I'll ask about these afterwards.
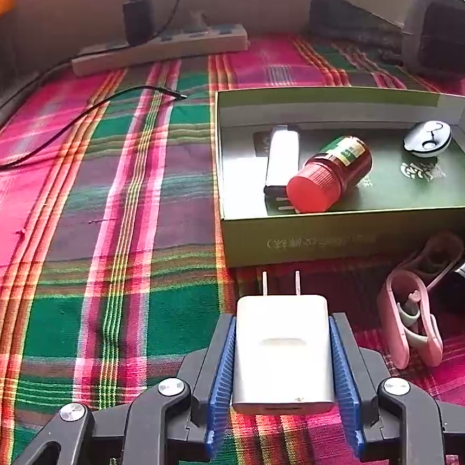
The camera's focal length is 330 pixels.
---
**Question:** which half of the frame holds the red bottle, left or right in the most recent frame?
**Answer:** right

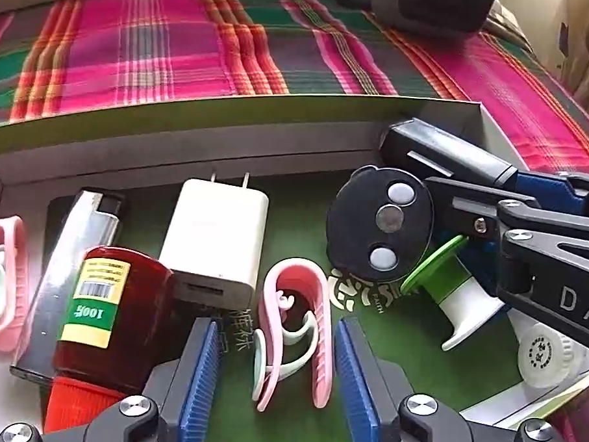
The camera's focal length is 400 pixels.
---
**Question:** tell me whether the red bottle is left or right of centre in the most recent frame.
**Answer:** left

